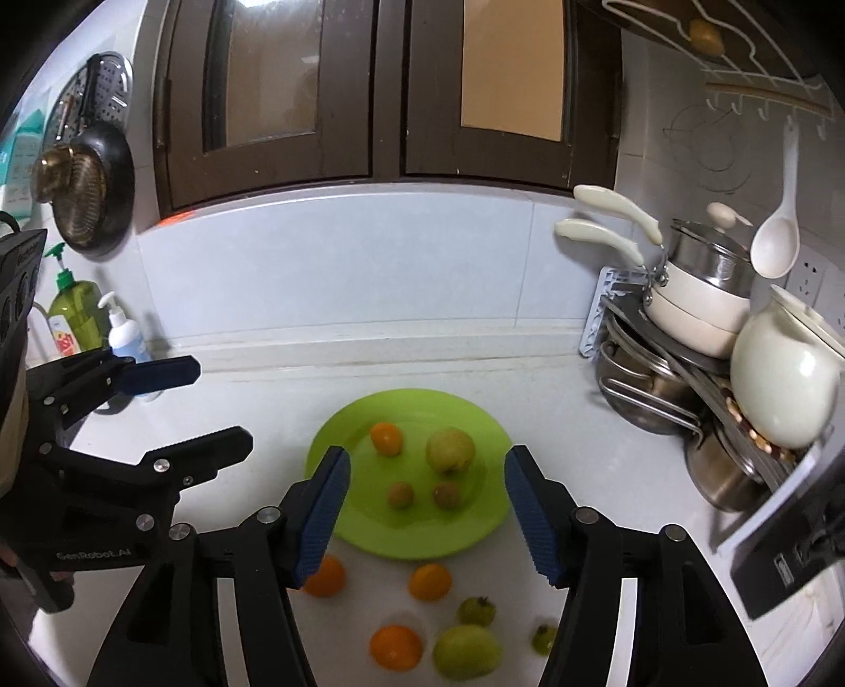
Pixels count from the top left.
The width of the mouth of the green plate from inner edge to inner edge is 19.8 cm.
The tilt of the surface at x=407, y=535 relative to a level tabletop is 18 degrees.
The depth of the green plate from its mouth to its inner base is 1.6 cm.
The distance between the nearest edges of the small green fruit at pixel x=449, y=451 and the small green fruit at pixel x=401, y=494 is 3.1 cm.
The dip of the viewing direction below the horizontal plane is 32 degrees.
